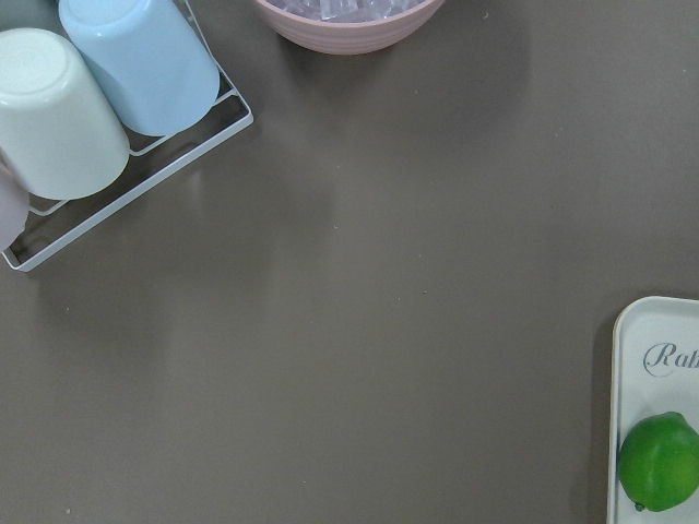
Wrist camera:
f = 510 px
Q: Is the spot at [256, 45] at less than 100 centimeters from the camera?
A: Yes
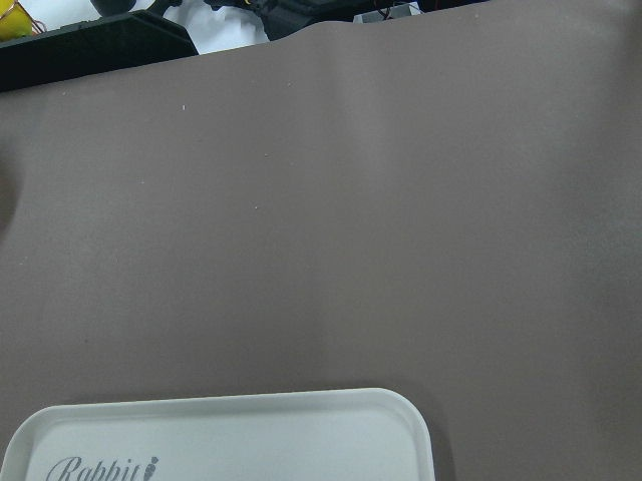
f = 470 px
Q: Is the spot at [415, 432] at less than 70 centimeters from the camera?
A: Yes
